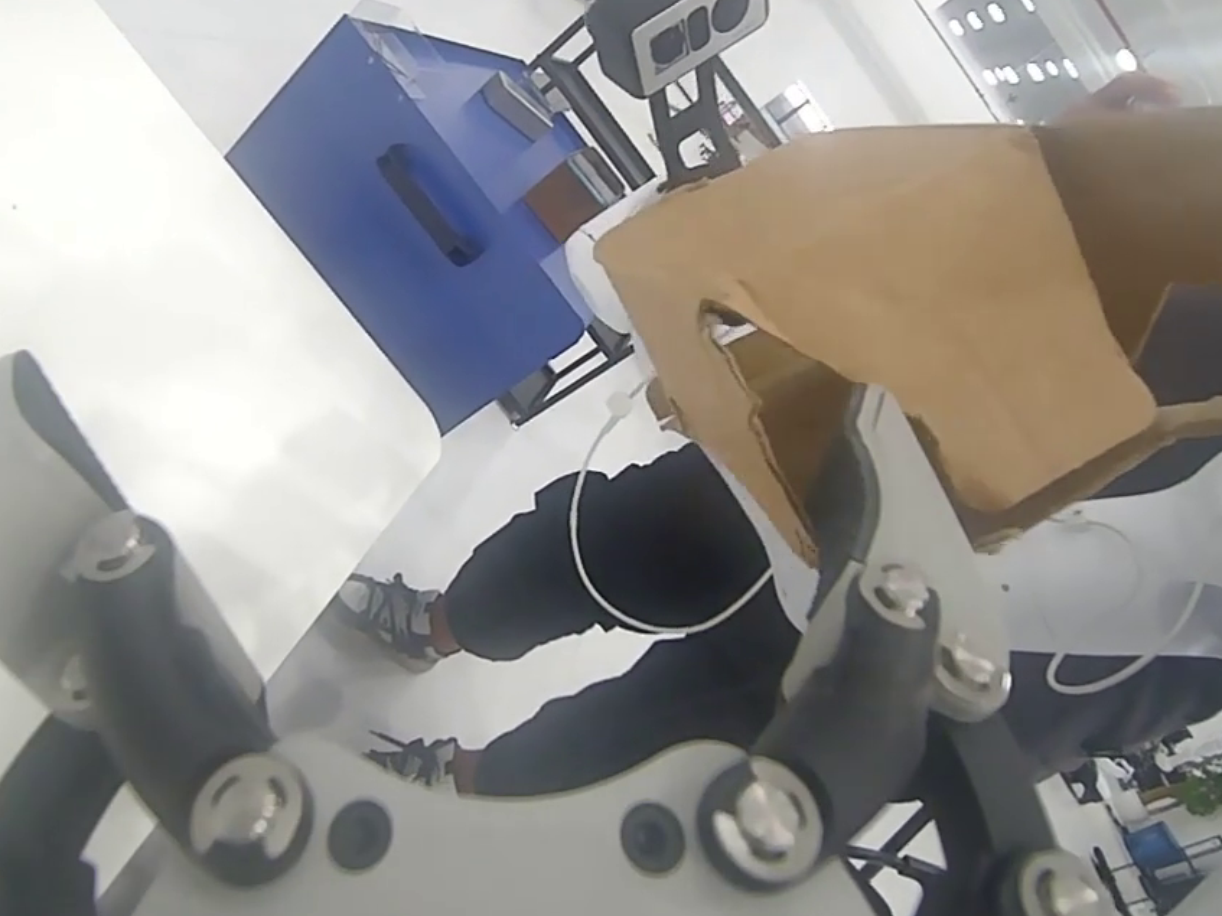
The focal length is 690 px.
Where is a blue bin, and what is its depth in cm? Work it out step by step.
Location: (381, 173)
Opposite edges: (319, 43), (564, 350)
Size in pixels = sqrt((564 - 319)**2 + (350 - 43)**2) = 393 px
True size ~ 40.4 cm
Depth = focal length * true size / size in pixels = 690 * 40.4 / 393 = 70.9 cm
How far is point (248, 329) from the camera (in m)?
0.562
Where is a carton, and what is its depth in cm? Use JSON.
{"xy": [886, 277], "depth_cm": 12.5}
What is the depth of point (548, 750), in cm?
92.3
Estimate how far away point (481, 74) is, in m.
1.022
